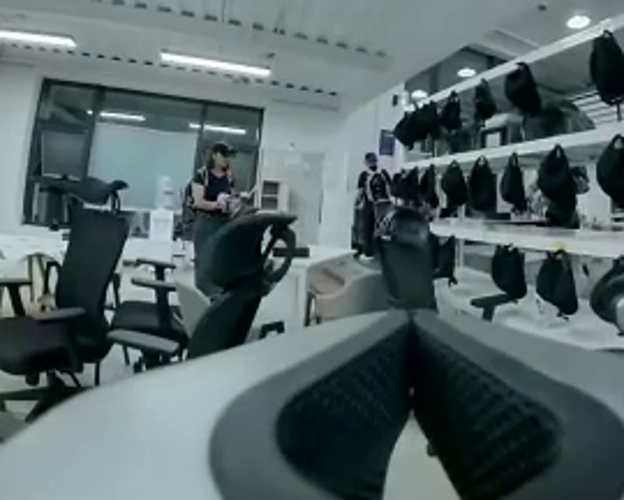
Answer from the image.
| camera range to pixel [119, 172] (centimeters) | 447 |
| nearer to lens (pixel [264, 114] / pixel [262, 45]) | pixel [262, 45] |
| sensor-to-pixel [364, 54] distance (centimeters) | 352 |
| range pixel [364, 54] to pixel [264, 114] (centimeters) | 168 |
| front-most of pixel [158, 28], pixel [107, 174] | pixel [158, 28] |
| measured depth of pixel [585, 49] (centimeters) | 97 |
